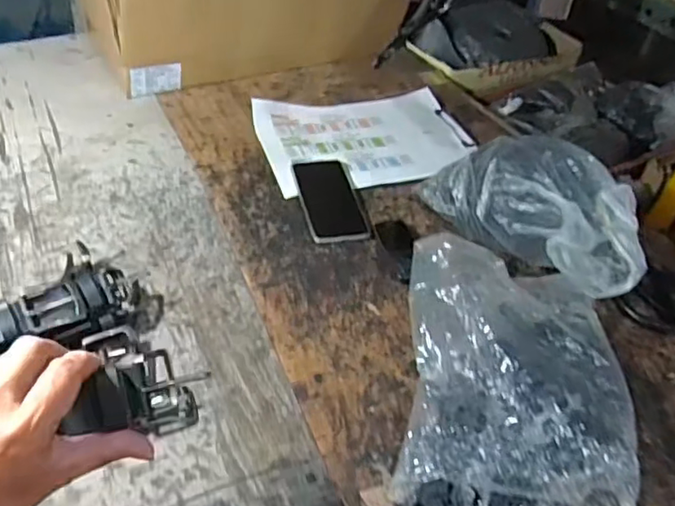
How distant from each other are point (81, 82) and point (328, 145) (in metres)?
0.441

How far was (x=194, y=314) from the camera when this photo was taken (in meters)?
0.671

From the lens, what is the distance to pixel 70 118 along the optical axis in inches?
36.59

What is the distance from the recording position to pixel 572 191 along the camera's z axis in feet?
2.319

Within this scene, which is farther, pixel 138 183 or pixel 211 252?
pixel 138 183

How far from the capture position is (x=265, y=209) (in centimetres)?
82.9

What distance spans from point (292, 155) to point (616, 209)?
0.462 metres

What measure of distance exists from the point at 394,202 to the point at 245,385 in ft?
1.229

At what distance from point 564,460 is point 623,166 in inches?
28.13

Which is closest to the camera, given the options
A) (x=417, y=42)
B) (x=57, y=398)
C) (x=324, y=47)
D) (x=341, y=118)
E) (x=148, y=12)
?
(x=57, y=398)

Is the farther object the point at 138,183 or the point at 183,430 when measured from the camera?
the point at 138,183

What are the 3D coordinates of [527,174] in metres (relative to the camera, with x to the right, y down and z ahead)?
(0.226, -0.093, 0.732)

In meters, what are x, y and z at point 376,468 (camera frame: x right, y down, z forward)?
(0.035, 0.198, 0.552)

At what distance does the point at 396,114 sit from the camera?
3.400 feet

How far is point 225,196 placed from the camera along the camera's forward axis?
839mm

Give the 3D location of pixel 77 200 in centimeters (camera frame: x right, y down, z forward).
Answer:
(-34.9, -7.1, 79.3)

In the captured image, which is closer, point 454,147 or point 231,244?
point 231,244

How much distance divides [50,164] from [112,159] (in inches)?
3.35

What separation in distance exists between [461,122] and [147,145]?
539 millimetres

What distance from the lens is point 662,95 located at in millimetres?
1220

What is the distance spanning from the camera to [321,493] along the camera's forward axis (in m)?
0.529

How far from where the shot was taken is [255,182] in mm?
868

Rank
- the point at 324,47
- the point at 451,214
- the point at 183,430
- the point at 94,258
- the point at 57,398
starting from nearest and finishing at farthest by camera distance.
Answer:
the point at 57,398
the point at 183,430
the point at 94,258
the point at 451,214
the point at 324,47
